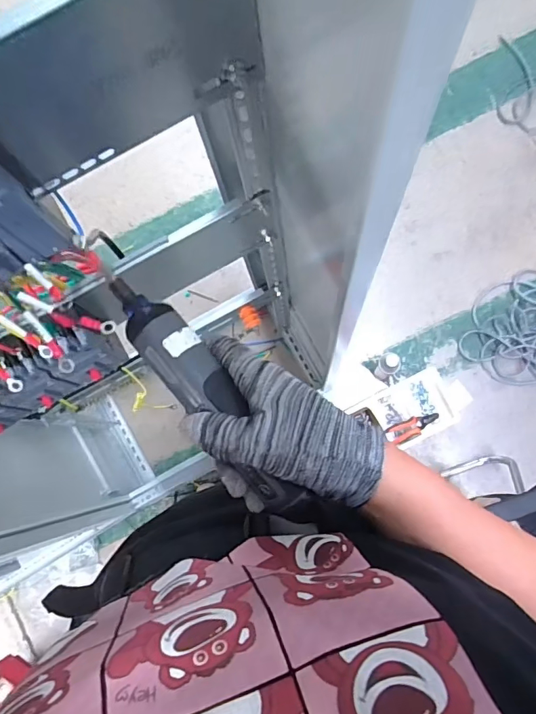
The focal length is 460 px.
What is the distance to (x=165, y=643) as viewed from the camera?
17.4 cm

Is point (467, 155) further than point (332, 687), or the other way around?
point (467, 155)

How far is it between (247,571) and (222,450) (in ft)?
0.222

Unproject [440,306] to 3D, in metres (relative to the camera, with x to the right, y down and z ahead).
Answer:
(0.481, -0.123, 1.275)

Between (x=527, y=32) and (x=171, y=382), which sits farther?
(x=527, y=32)

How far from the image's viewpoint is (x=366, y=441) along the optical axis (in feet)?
0.859

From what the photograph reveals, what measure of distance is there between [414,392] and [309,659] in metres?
1.159

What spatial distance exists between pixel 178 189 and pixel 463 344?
0.956 metres

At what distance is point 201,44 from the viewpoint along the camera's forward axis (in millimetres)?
421

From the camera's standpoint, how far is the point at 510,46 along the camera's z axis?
1373 millimetres

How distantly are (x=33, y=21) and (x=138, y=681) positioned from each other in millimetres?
390

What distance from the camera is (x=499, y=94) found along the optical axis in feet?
4.502

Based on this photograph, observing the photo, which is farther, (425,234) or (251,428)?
(425,234)

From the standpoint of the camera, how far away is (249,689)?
15.7 cm

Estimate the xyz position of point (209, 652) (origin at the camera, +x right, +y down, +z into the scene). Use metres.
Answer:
(-0.024, 0.120, 0.168)

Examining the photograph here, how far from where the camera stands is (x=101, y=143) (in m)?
0.450

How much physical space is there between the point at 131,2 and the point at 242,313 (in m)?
0.596

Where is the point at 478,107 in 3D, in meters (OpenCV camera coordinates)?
(0.584, -0.657, 1.365)

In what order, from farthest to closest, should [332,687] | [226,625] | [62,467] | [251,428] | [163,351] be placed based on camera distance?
[62,467] > [163,351] > [251,428] > [226,625] > [332,687]

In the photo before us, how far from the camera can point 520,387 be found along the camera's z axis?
4.028ft

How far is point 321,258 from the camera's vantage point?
3.430ft

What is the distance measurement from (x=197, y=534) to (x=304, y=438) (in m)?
0.123

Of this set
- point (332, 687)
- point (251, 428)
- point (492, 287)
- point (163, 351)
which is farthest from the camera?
point (492, 287)
